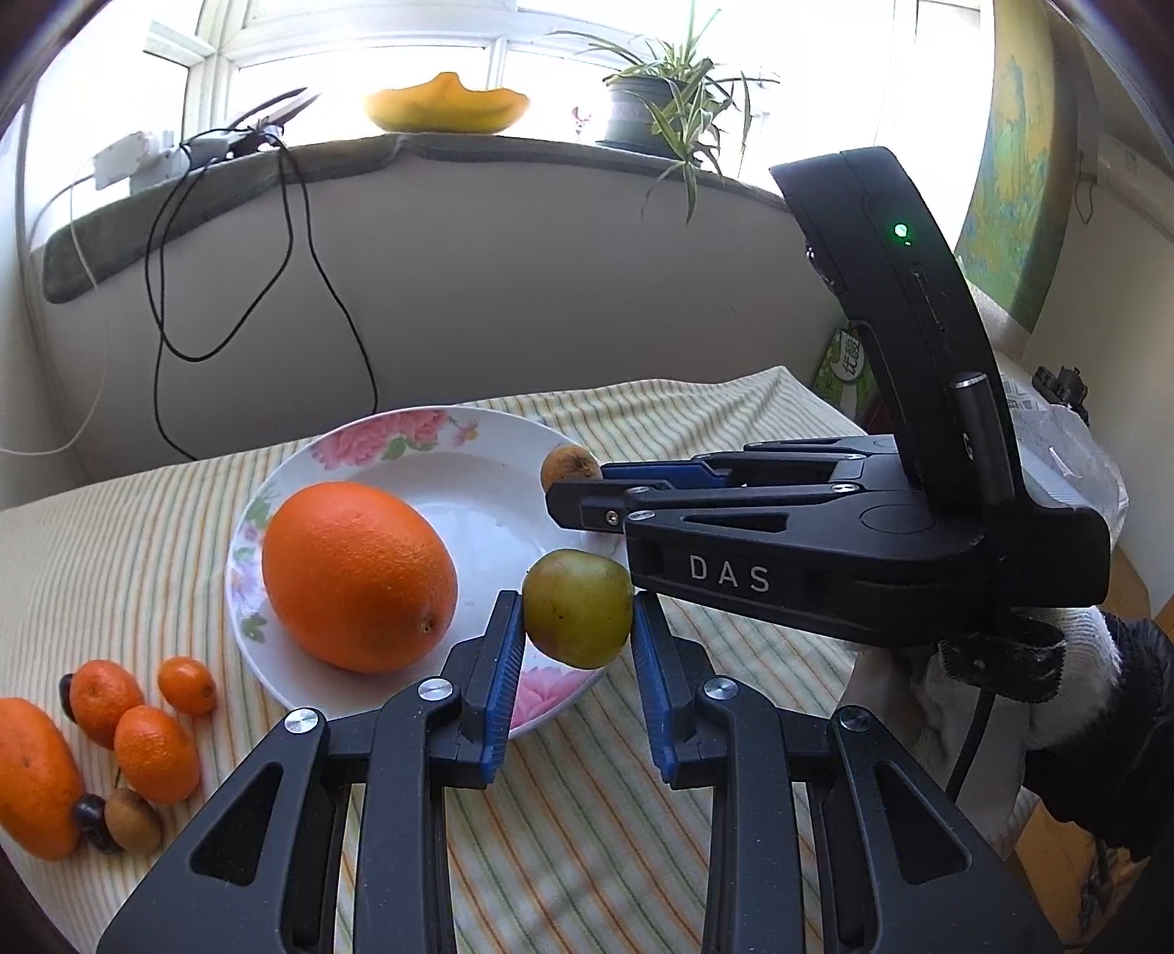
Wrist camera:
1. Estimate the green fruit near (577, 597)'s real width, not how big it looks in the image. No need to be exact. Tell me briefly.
In reality, the green fruit near (577, 597) is 3 cm wide.
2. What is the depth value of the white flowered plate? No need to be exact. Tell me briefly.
The distance from the camera to the white flowered plate is 23 cm.
